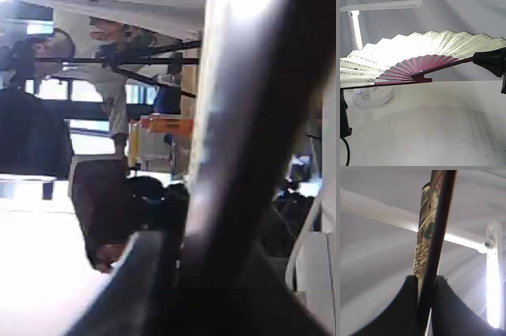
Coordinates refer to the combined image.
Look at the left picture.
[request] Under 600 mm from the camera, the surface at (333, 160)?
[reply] No
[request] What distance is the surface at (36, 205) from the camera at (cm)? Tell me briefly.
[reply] Relative to the camera, the surface at (36, 205) sits at a depth of 456.7 cm.
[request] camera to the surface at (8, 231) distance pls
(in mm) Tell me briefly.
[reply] The surface at (8, 231) has a depth from the camera of 4526 mm.
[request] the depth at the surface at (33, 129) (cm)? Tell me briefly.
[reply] The range from the camera to the surface at (33, 129) is 397.4 cm.
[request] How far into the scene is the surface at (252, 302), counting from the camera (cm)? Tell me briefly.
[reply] The surface at (252, 302) is at a depth of 9.2 cm.
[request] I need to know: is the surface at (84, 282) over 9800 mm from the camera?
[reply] No
